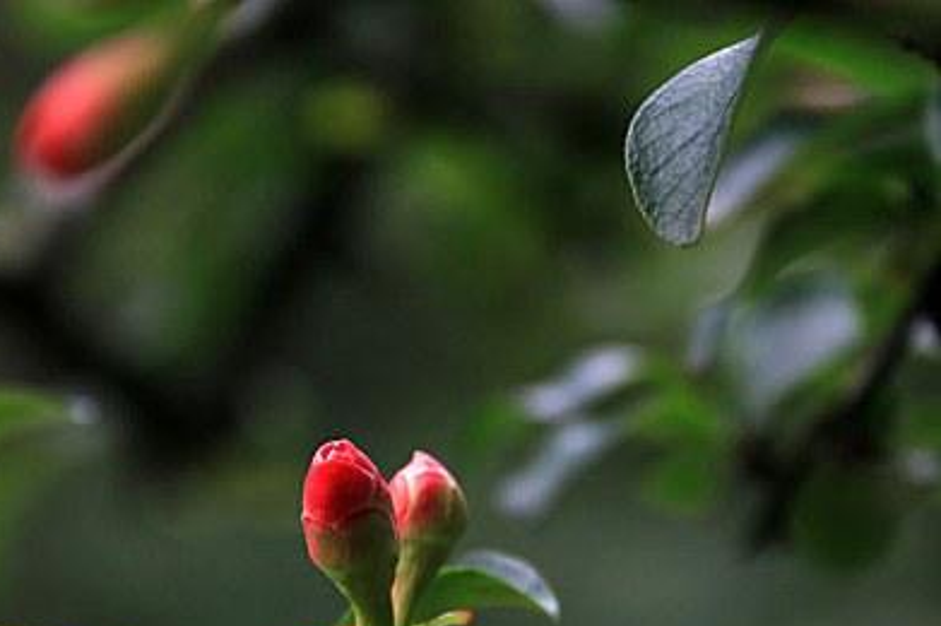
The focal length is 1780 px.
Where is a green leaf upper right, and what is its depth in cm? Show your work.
Position in the image: (687, 140)
Endpoints: (653, 227), (732, 44)
Apparent span = √((732 − 653)² + (227 − 44)²) = 199 px
True span ≈ 2.5 cm
Distance = focal length × true span / apparent span = 1780 × 2.5 / 199 = 22.4 cm
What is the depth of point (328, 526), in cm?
23.1
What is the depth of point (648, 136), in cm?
22.6
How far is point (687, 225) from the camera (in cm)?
21.9
